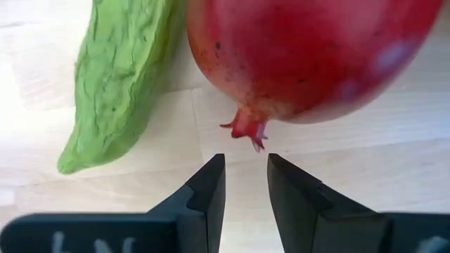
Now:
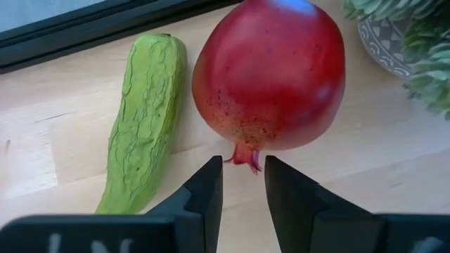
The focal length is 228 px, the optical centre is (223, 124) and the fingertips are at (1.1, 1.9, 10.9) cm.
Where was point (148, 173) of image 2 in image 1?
[126, 116]
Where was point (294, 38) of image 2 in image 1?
out of view
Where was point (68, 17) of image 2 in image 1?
out of view
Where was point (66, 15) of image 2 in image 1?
out of view
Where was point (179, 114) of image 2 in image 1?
[176, 41]
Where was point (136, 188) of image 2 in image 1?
[112, 133]
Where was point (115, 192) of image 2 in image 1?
[85, 134]
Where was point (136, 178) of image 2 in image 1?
[112, 121]
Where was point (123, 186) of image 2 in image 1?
[95, 128]
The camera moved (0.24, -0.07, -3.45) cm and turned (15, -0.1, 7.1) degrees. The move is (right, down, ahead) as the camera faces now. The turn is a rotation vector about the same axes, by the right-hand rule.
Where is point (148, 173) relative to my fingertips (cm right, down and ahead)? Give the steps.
In image 1: (126, 116)
Lens distortion: small
With the camera's turn undone = (126, 116) rotated by (-15, 0.1, -7.1) degrees = (127, 189)
Disparity in x = 127 - 148 = -21 px
Pixels from centre = 127 - 223 = -96 px
Depth = (focal length · move right - pixels from centre · move ahead) / disparity = (228 · 0.24 - (-96) · (-3.45)) / (-21) = (54.72 - 331.2) / (-21) = -276.48 / (-21) = 13.2 cm
Right of the camera = (x - centre x) · depth / focal length = (148 - 223) · 13.2 / 228 = -4.3 cm
Down from the camera = (y - centre y) · depth / focal length = (173 - 124) · 13.2 / 228 = 2.8 cm
Offset = (right, down, depth) - fingertips = (-4.3, 2.8, 13.2) - (1.1, 1.9, 10.9) = (-5.4, 0.9, 2.3) cm
Is that point where the fingertips would close? no
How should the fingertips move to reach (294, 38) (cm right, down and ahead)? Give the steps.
In image 1: out of view, so can't triangulate
Estimated depth ≈ 9.4 cm
Right of the camera = (x - centre x) · depth / focal length = (294 - 223) · 9.4 / 228 = 2.9 cm
Down from the camera = (y - centre y) · depth / focal length = (38 - 124) · 9.4 / 228 = -3.5 cm
Offset = (right, down, depth) - fingertips = (2.9, -3.5, 9.4) - (1.1, 1.9, 10.9) = (1.8, -5.4, -1.5) cm
Is that point where the fingertips would close? no
